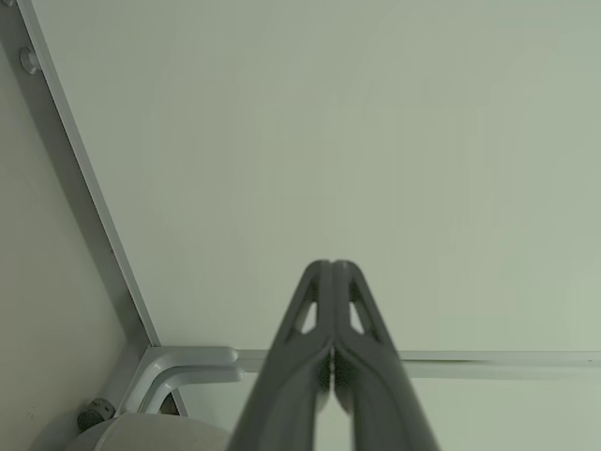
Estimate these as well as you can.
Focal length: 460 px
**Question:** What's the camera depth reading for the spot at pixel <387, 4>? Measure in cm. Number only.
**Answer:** 56.4

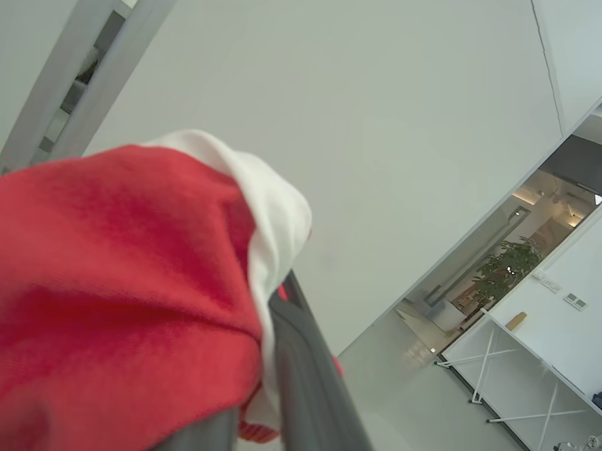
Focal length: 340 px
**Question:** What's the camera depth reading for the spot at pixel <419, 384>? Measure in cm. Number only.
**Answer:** 280.0

